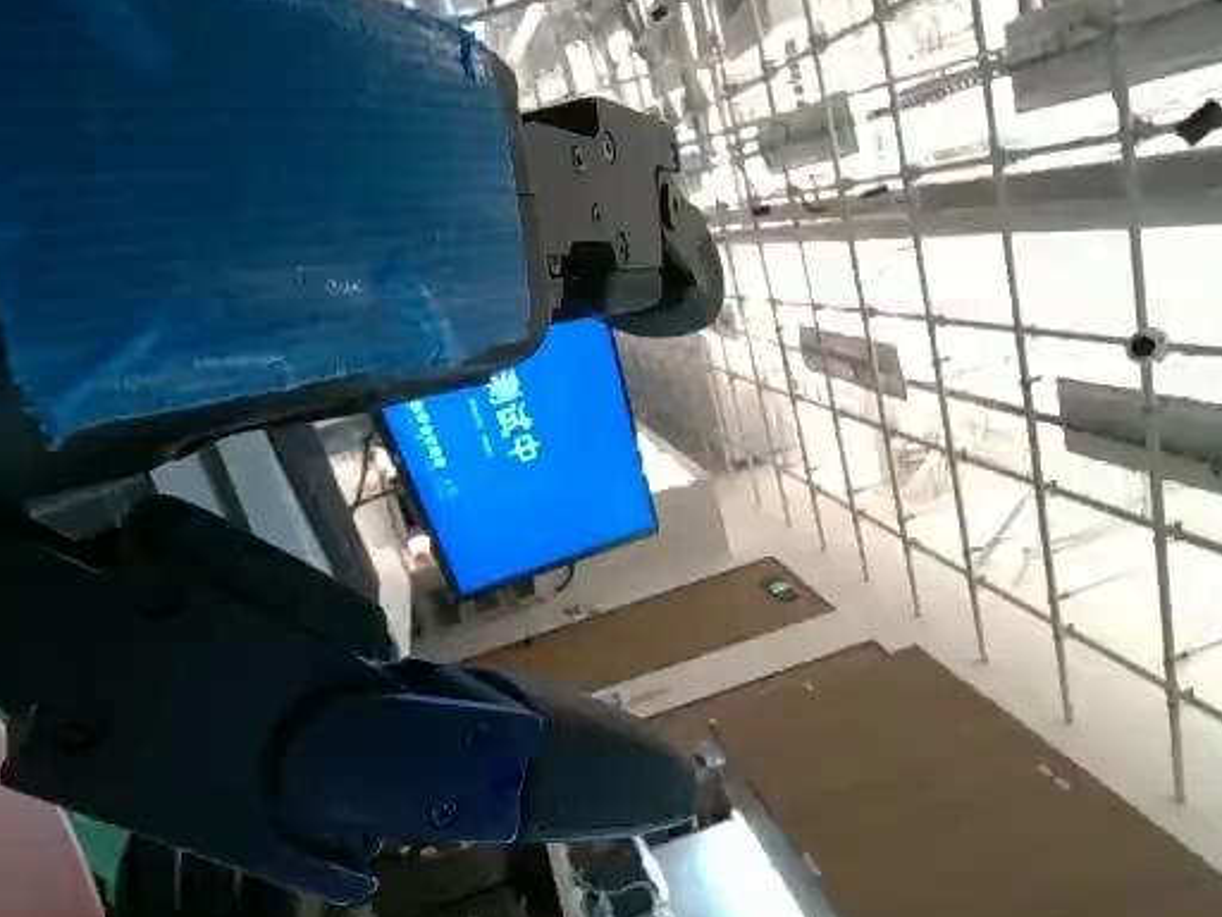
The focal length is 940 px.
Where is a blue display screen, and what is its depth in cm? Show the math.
Location: (519, 454)
Endpoints: (412, 499), (634, 417)
Span in the image = sqrt((634 - 412)^2 + (499 - 417)^2) = 237 px
True span: about 34.0 cm
Depth = focal length * true span / span in the image = 940 * 34.0 / 237 = 134.9 cm
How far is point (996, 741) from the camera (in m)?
2.92
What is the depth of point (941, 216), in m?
3.28
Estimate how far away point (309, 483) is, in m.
1.09
